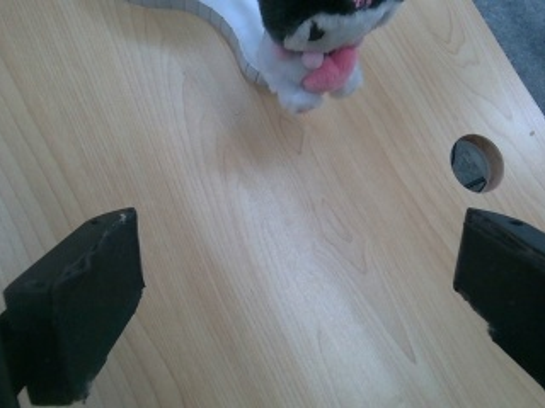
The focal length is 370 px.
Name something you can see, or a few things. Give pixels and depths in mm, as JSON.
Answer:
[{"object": "plush toy", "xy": [317, 38], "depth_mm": 169}, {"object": "tabletop", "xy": [246, 255], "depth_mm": 255}]

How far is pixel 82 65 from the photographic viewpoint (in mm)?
255

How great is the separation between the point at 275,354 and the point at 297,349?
0.016 m

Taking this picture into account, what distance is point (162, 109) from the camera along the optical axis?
261mm

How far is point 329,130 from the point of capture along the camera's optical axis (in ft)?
0.936

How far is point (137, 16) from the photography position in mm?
269

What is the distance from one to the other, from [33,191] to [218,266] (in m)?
0.130

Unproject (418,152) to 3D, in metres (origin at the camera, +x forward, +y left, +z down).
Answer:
(0.298, -0.116, -0.041)

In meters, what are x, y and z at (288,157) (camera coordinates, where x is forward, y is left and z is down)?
(0.274, -0.012, -0.035)

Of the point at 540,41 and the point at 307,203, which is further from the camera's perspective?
the point at 540,41

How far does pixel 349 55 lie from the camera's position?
19.2 centimetres

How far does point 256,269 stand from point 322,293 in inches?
1.98

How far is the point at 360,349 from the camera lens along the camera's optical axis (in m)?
0.260

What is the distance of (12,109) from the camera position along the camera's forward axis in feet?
0.791

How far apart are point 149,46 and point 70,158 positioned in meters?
0.099

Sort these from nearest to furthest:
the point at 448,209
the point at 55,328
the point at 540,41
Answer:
the point at 55,328
the point at 448,209
the point at 540,41

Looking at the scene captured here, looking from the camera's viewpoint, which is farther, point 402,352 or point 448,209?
point 448,209

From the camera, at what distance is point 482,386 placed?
273 mm
